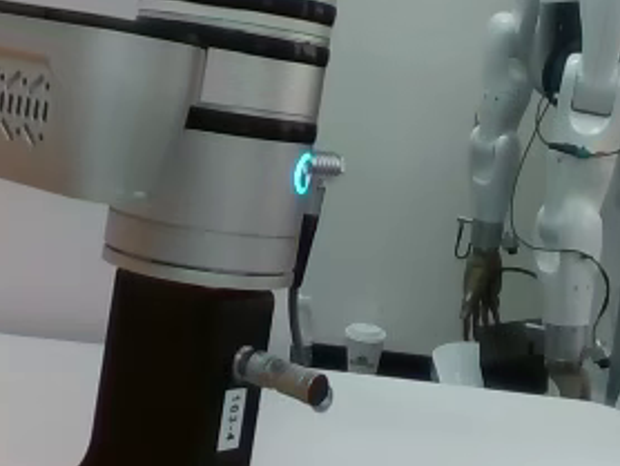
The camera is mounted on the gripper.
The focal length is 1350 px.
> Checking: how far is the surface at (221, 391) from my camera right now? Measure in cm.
Approximately 37.7cm.
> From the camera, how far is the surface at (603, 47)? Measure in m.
Approximately 1.834m.
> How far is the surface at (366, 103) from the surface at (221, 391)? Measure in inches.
Approximately 89.3in.
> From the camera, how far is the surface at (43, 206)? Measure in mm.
Approximately 797mm.
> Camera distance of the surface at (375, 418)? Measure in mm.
Approximately 722mm.
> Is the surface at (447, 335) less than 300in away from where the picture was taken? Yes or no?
Yes.
